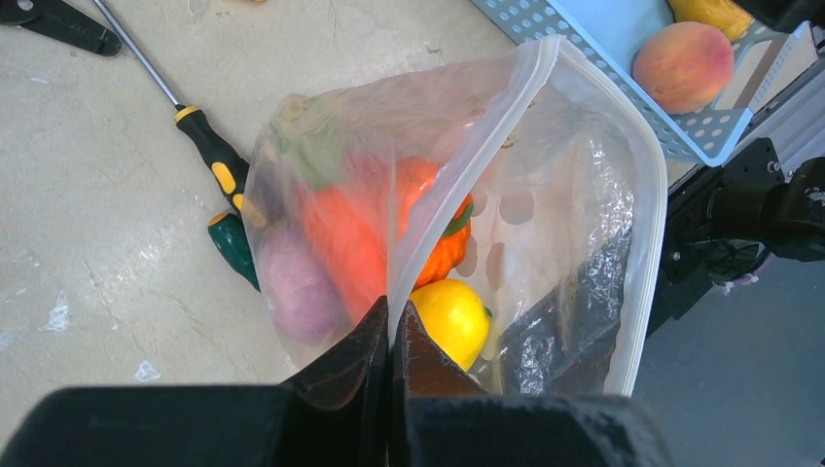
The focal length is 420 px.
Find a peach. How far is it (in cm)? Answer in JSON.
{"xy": [683, 65], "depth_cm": 36.1}
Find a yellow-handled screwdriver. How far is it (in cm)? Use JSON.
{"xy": [225, 162], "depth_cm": 29.4}
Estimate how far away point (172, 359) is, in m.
0.322
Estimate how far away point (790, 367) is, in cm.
56.3
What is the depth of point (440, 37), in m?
0.354
